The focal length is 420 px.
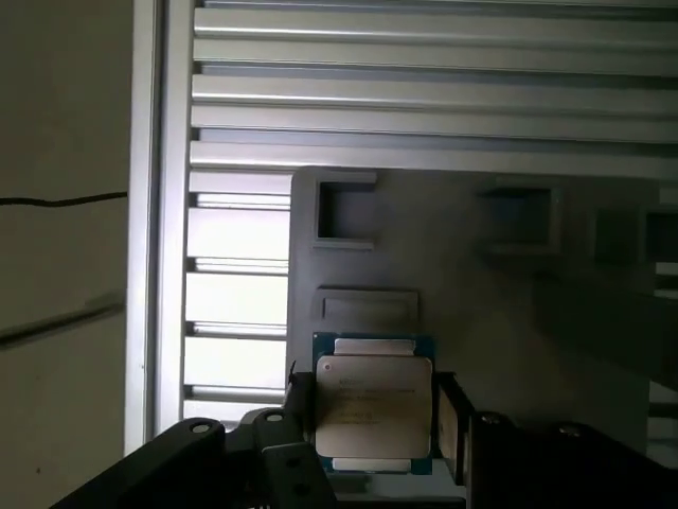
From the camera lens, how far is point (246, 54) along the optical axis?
0.823 ft

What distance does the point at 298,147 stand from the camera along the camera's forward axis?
0.252m

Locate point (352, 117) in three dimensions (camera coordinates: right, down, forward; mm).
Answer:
(7, -85, 251)

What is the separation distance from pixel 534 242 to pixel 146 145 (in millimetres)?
232

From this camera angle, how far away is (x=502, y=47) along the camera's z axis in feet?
0.814

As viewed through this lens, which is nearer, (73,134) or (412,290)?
(412,290)

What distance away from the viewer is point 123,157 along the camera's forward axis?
3.524ft

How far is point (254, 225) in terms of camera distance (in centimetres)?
25.5

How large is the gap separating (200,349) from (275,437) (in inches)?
6.70

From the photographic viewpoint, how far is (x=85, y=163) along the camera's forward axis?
1.076 meters

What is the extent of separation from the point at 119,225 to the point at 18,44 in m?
0.530

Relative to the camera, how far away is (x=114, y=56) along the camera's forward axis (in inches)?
42.03

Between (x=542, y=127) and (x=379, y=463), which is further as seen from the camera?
(x=542, y=127)

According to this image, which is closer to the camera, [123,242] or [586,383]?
[586,383]

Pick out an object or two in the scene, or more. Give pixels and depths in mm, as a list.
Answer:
- cpu (373,409): 152 mm

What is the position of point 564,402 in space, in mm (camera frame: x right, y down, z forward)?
(135, 86, 249)

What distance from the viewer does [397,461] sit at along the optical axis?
152 mm

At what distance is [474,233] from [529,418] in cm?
11.6
